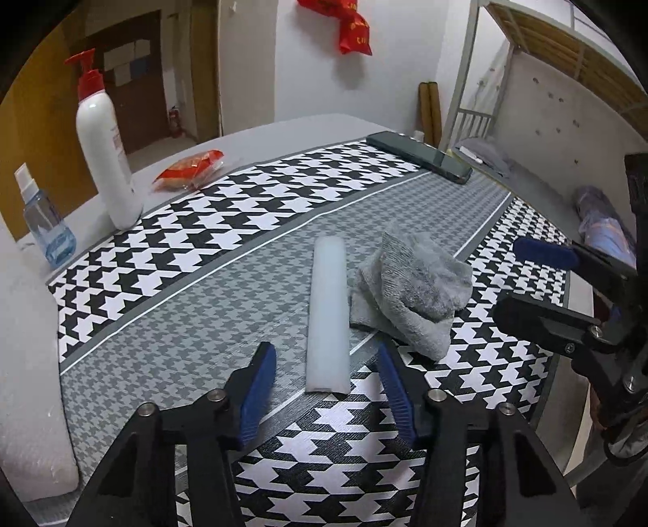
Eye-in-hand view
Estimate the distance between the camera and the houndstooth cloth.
17.8 cm
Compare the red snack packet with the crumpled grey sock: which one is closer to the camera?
the crumpled grey sock
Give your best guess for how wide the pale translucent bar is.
2.3 cm
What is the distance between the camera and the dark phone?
30.4 cm
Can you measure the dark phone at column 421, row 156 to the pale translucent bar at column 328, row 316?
29.1 cm
